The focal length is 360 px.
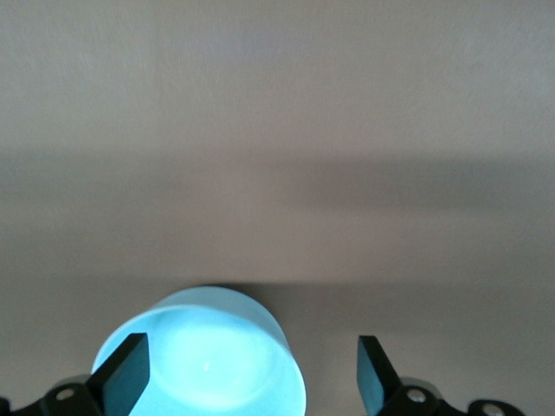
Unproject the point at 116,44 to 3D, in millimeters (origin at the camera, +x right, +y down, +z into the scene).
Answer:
(-87, -89, 194)

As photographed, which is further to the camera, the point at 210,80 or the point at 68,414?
the point at 210,80

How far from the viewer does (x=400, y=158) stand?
203 mm

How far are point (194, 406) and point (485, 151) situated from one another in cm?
24.8

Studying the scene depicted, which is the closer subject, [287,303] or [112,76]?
[112,76]

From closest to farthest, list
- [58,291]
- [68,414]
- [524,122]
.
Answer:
1. [68,414]
2. [524,122]
3. [58,291]

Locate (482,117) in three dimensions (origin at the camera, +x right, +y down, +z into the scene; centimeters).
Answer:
(11.3, -5.0, 19.6)

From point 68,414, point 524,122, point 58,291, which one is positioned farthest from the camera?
point 58,291

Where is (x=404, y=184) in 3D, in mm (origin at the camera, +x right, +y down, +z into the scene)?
(73, -14, 207)

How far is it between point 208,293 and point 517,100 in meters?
0.20

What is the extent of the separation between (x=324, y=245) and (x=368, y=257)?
0.03m

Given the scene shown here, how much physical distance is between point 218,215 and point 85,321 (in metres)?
0.12

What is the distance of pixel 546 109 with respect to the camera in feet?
0.64

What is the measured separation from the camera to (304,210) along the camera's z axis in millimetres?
213

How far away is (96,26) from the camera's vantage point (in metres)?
0.19

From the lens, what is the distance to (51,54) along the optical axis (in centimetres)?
19.7

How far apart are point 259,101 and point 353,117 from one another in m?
0.05

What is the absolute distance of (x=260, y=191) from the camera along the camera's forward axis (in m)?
0.21

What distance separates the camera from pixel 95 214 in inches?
8.60

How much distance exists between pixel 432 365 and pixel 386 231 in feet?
0.33

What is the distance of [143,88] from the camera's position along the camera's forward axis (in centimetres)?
19.9

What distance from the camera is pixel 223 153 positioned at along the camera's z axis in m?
0.21

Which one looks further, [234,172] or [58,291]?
[58,291]
